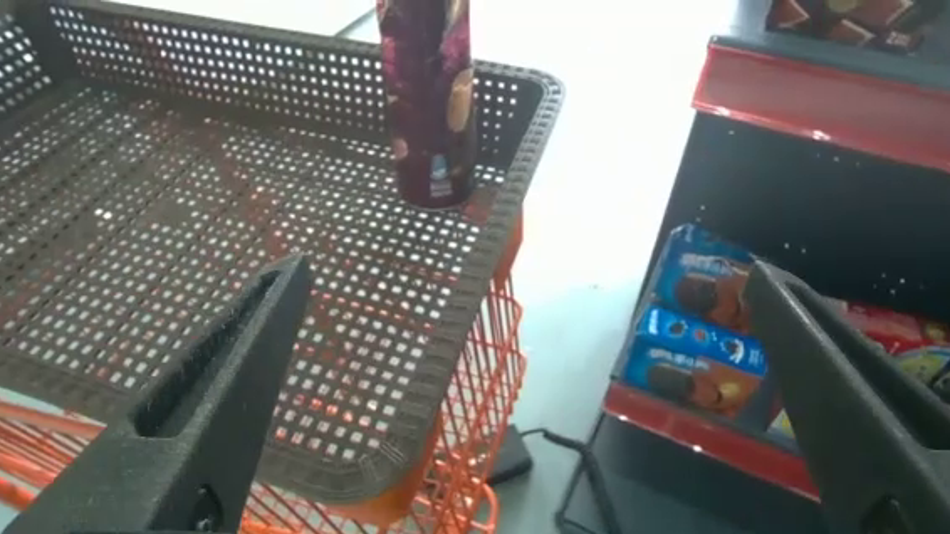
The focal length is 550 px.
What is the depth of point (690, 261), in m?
0.706
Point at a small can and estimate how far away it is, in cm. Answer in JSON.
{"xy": [410, 39], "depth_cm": 32.6}
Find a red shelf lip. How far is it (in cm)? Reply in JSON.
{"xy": [947, 131], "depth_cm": 32.3}
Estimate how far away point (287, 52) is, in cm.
47.2
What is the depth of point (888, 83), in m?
0.328
